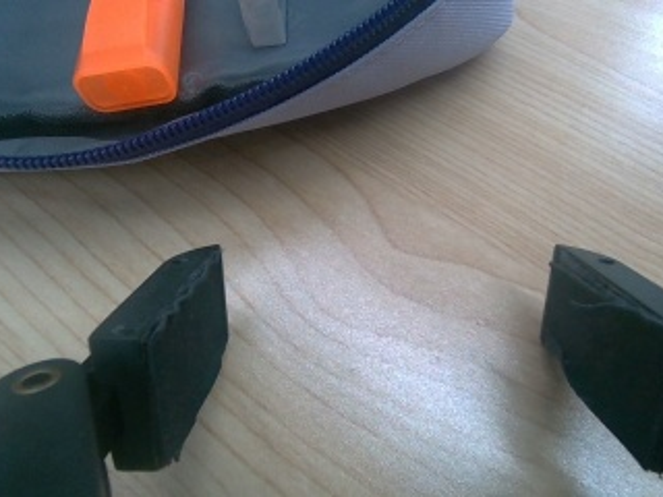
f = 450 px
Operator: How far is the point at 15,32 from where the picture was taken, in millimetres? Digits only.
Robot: 149
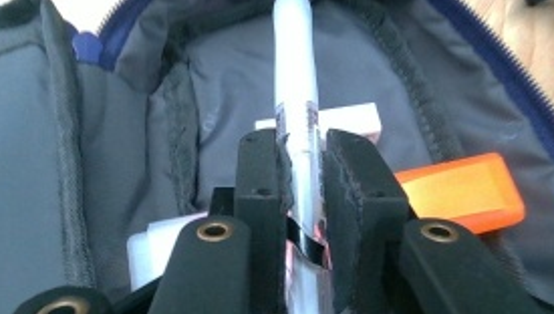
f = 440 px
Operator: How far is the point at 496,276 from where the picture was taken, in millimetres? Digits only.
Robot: 64
